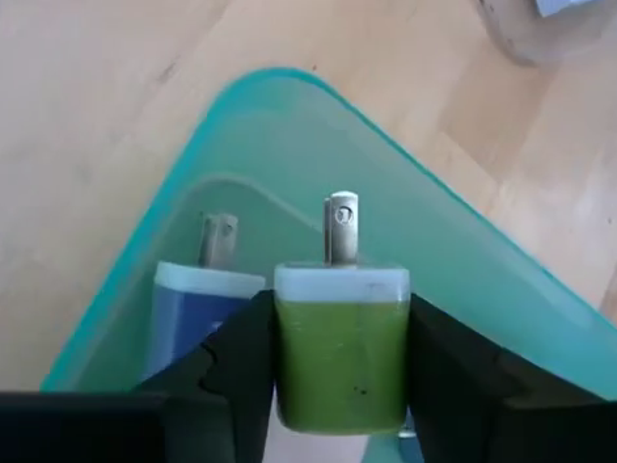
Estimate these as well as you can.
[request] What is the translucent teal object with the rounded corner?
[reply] a plastic bin
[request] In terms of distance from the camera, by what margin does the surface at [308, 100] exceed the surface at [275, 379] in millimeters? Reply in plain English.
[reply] Subtracting the depth of the surface at [275, 379] from that of the surface at [308, 100] gives 78 mm.
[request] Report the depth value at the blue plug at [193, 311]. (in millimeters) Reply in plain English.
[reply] From where the picture was taken, the blue plug at [193, 311] is about 118 mm away.
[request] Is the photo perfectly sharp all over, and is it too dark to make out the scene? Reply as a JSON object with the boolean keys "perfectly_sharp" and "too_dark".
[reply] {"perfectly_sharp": false, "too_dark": false}
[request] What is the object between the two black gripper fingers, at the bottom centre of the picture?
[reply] a green and white power plug
